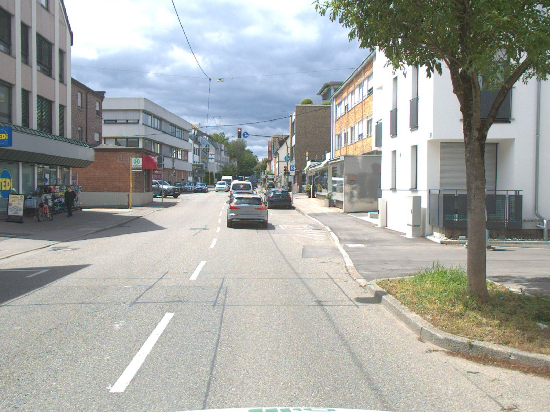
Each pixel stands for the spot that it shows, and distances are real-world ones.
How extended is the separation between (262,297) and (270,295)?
198 millimetres

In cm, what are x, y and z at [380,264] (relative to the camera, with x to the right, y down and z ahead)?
(242, 127, 1275)

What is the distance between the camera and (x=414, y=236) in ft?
63.3

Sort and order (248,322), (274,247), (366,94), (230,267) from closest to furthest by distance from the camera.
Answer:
(248,322), (230,267), (274,247), (366,94)

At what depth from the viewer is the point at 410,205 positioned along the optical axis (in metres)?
19.7

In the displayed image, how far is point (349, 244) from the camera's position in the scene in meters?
17.8

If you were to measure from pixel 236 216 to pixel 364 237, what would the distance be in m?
6.67

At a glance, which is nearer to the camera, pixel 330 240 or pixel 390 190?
pixel 330 240

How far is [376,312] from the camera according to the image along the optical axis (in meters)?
7.59

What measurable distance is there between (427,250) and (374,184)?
18737 mm

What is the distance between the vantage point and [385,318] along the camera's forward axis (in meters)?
7.25

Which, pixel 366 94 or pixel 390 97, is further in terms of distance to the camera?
pixel 366 94

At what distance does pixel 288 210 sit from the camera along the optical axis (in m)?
39.1

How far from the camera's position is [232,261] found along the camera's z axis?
43.7 feet

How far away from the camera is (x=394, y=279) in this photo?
32.4 ft

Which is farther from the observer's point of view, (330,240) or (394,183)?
(394,183)

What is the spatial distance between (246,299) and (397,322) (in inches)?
94.1

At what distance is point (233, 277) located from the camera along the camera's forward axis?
34.8 ft

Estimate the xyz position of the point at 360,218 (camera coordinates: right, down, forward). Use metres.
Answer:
(4.63, 0.63, 30.24)

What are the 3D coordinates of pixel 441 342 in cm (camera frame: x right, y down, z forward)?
(176, 137, 591)

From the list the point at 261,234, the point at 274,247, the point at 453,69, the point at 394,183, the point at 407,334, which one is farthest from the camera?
the point at 394,183

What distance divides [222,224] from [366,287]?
18.2m

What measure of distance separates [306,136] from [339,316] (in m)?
65.5
